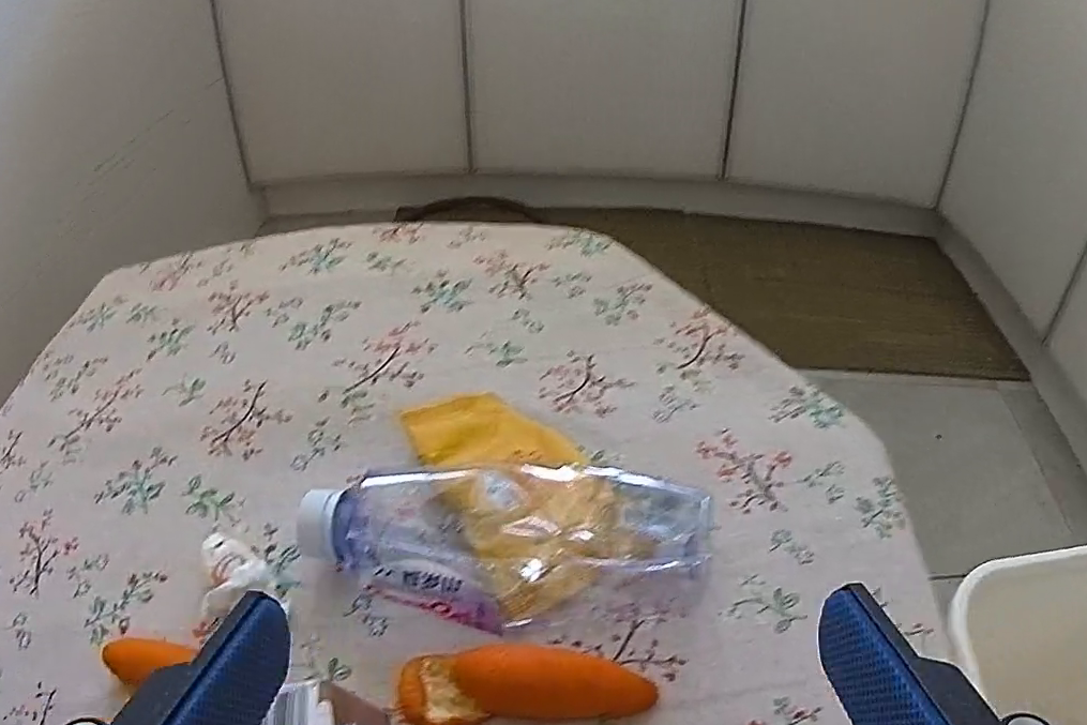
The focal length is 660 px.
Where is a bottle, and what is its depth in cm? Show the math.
Pixel: (481, 545)
Edge pixels: (309, 557), (708, 540)
Size in pixels = √((708 − 309)² + (557 − 540)²) = 399 px
Real size ≈ 17.5 cm
Depth = focal length × real size ÷ size in pixels = 660 × 17.5 ÷ 399 = 28.9 cm
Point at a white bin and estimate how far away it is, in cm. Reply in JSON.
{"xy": [1076, 622], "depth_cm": 31.5}
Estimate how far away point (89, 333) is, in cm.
43.4
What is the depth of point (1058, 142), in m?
0.633
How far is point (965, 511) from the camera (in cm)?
64.3
